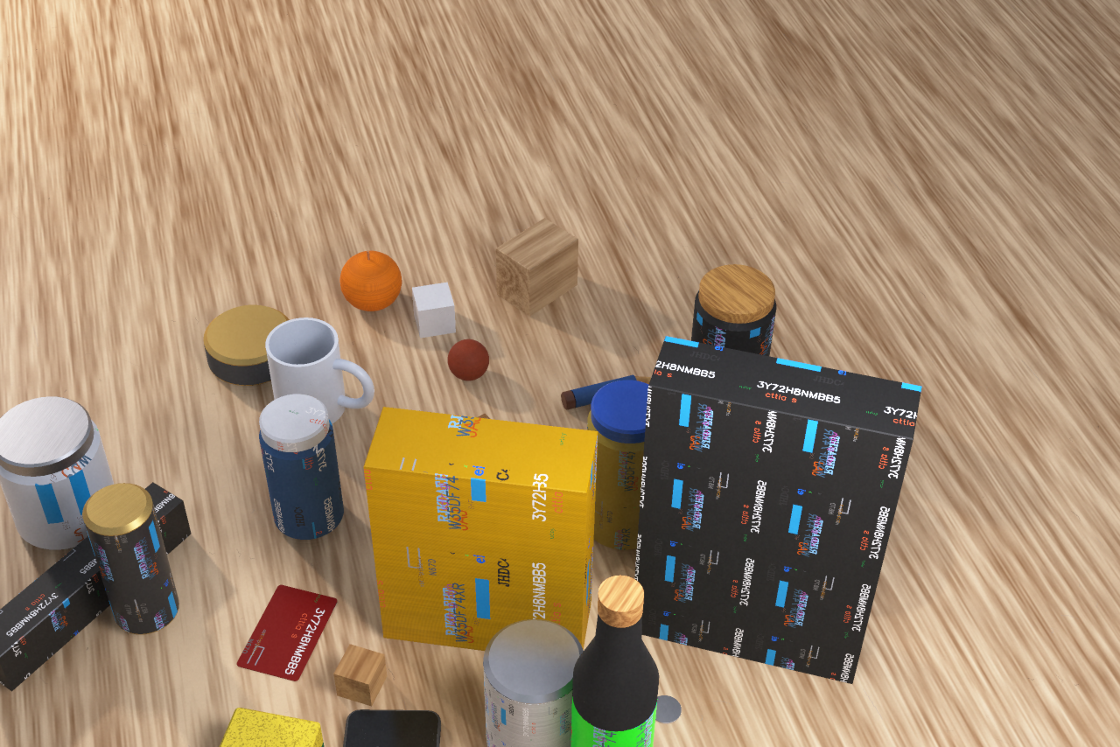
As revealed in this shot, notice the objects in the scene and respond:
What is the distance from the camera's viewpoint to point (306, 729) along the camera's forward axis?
45.51 inches

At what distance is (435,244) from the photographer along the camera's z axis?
161.9cm

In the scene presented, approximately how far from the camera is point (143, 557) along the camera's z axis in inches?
46.96

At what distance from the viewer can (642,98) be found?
181.8 cm

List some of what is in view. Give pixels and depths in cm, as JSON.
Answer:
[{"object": "can", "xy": [241, 344], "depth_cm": 145.5}, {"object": "ball", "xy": [468, 359], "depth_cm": 144.5}]

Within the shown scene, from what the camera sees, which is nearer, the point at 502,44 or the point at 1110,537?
the point at 1110,537

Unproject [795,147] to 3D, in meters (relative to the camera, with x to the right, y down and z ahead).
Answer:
(0.269, -0.258, 1.751)

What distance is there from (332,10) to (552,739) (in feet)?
3.737

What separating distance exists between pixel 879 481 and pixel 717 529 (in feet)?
0.456

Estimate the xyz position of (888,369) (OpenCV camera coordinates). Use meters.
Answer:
(0.319, -0.004, 1.490)

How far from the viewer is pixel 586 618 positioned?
1247 millimetres

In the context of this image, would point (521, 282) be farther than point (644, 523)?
Yes

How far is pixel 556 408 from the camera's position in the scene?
4.746 ft

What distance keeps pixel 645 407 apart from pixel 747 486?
0.160 metres

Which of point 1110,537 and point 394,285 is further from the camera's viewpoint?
point 394,285

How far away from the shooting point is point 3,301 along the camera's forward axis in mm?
1548

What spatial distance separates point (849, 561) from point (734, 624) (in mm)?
131

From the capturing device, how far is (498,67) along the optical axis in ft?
6.109
